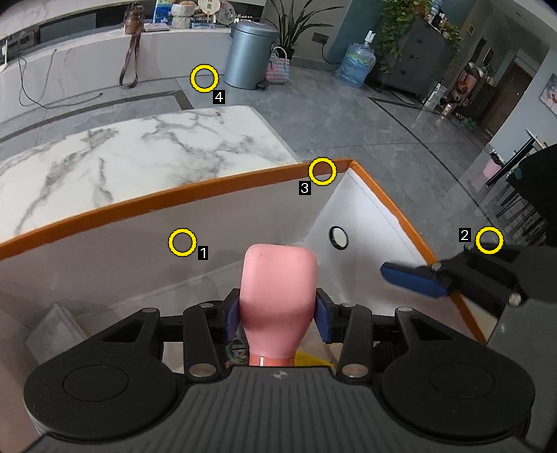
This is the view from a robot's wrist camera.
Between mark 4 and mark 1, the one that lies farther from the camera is mark 4.
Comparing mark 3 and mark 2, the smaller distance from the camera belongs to mark 3.
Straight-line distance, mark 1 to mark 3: 111mm.
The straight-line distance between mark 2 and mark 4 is 2060mm.
